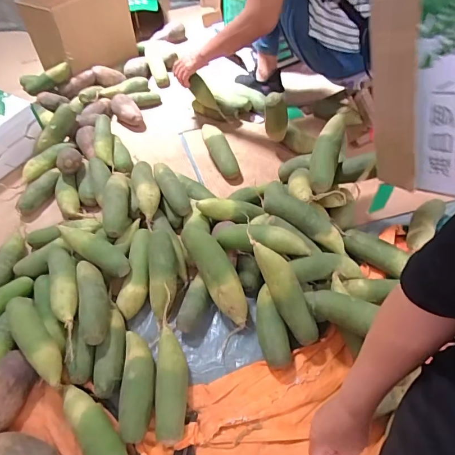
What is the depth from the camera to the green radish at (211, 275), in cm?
77.0
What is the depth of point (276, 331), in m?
0.73
